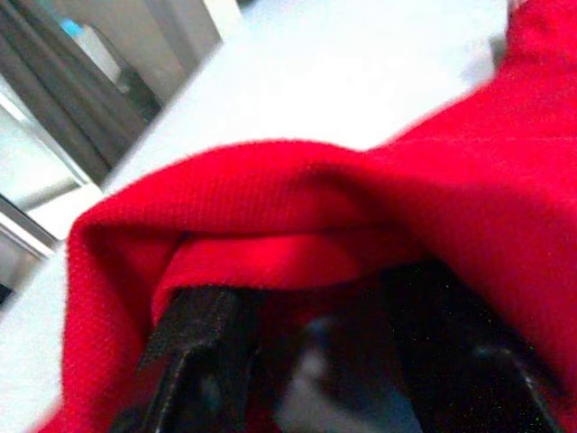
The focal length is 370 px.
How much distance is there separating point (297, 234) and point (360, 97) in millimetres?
248

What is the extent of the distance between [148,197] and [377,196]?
4.0cm

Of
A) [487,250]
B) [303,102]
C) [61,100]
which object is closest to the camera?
[487,250]

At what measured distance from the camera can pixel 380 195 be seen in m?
0.060

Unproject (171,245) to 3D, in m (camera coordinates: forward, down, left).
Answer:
(0.072, 0.005, 0.024)

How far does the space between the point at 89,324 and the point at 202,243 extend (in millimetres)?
25

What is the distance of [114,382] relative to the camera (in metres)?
0.066

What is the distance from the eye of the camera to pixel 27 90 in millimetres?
985

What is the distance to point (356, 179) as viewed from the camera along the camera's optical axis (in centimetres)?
6.0

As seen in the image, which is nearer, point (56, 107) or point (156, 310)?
point (156, 310)

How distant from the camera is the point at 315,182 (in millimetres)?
62

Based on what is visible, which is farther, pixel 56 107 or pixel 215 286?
pixel 56 107

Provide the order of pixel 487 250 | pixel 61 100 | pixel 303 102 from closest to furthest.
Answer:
pixel 487 250, pixel 303 102, pixel 61 100

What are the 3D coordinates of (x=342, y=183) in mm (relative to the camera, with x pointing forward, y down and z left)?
(62, -6, -9)

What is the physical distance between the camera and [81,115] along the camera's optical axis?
3.440 feet

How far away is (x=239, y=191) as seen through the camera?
6.2 centimetres

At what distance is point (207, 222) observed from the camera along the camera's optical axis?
0.064 metres

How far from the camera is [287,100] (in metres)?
0.333

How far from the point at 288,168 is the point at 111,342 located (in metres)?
0.046

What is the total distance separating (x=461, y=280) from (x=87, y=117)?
121.2 centimetres

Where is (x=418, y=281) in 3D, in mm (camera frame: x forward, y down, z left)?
(64, 11, -23)
